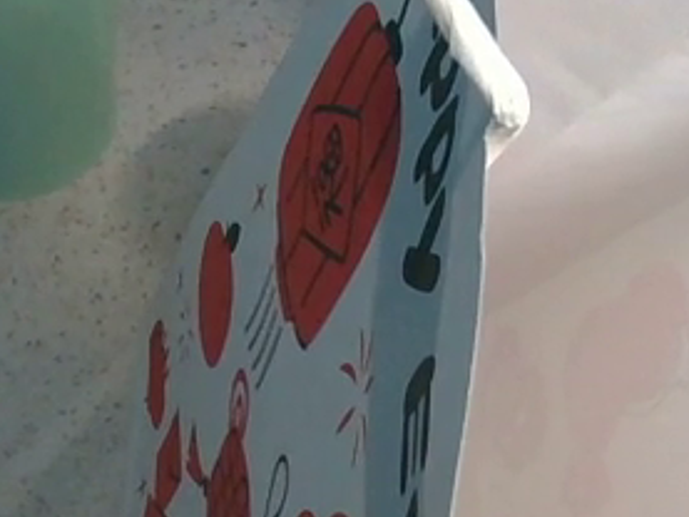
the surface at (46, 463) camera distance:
15.6 in.
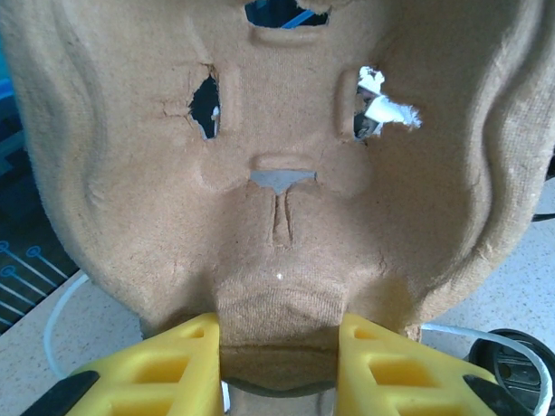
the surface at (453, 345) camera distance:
18.2 in.
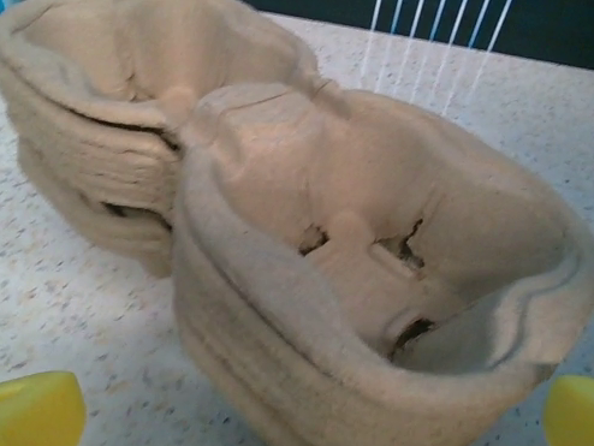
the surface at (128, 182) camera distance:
5.8 in.
